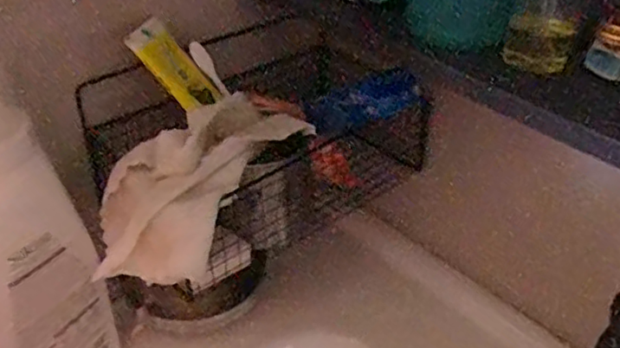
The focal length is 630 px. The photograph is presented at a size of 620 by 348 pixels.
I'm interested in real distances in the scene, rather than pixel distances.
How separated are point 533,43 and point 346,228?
24.6 cm

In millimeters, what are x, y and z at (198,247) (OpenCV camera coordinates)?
(-80, 53, 455)

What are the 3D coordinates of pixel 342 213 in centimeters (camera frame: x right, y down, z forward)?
(3.0, 3.6, 57.5)

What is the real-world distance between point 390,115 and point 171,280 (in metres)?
0.23

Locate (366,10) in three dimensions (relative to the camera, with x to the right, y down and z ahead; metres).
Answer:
(0.045, -0.129, 0.499)

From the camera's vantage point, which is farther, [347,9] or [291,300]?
[291,300]

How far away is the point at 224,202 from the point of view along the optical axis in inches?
18.30

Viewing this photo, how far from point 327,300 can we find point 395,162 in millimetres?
141

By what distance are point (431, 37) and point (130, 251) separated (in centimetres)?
29.6

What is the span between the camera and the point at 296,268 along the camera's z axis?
1.874 feet

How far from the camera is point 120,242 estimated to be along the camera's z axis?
44.7 centimetres

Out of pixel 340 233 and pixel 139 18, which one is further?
pixel 340 233

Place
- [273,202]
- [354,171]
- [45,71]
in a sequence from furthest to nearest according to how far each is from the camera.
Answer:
[354,171], [273,202], [45,71]

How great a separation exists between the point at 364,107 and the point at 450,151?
3.62 inches

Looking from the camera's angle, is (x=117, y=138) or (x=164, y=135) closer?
(x=164, y=135)

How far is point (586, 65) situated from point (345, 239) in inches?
10.34

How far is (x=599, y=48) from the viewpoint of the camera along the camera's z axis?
0.39m

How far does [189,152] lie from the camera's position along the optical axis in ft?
1.52

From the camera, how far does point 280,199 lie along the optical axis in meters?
0.51

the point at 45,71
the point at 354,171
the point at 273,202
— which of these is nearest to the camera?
the point at 45,71

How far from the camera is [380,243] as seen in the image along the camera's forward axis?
0.58 m

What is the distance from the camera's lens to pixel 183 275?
459 mm

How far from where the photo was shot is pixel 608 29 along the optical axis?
1.270 feet
